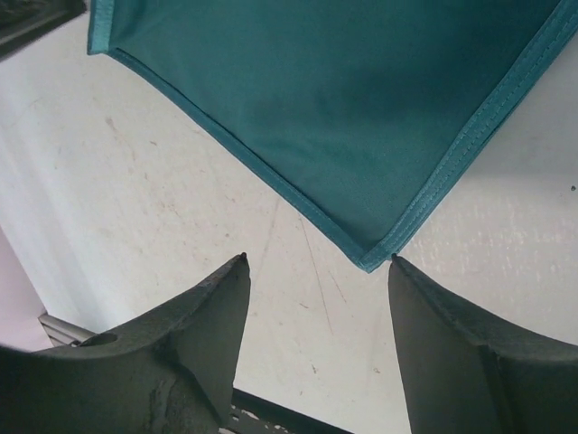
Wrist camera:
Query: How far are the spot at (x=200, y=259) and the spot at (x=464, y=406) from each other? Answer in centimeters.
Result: 27.9 centimeters
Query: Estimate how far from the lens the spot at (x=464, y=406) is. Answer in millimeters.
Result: 69 millimeters
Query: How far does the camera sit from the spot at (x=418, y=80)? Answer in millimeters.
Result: 156 millimeters
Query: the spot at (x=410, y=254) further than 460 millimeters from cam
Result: No
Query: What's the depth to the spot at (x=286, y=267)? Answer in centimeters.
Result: 26.2 centimeters
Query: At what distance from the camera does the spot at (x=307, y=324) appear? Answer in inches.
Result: 10.7 inches
